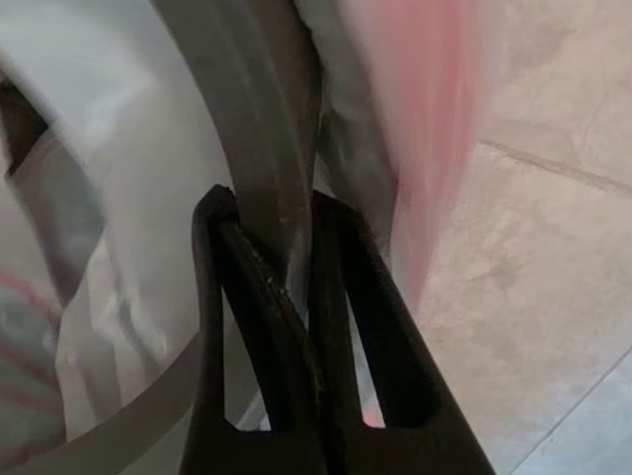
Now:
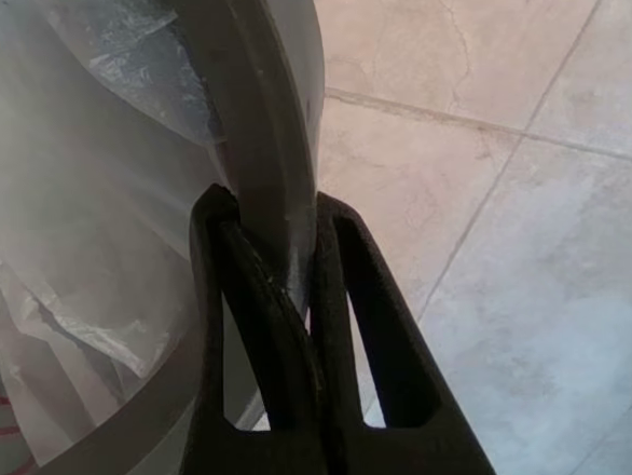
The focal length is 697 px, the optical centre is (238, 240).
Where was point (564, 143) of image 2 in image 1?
out of view
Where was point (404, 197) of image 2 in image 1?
[596, 272]
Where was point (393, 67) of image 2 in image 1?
[607, 141]
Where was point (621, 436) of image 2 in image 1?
out of view
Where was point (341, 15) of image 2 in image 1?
[559, 84]
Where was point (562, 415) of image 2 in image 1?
out of view
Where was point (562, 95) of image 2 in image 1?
out of view
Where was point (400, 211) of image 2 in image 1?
[588, 285]
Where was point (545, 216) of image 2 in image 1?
out of view
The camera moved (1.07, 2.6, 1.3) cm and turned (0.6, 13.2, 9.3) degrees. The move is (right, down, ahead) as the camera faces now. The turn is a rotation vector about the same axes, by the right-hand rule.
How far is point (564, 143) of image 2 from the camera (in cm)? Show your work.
In image 1: out of view, so can't triangulate
Estimated depth ≈ 47.2 cm
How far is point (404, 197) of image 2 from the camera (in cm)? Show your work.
In image 1: (596, 272)
Lens distortion: small
Corrected for the turn = (596, 272) rotated by (-0.6, -13.2, -9.3) degrees = (413, 235)
Shift in y = 235 - 197 = 38 px
Pixels from centre = 235 - 240 = -5 px
Depth = (focal length · move down - pixels from centre · move ahead) / shift = (697 · 2.6 - (-5) · 1.3) / 38 = (1812.2 - (-6.5)) / 38 = 1818.7 / 38 = 47.9 cm
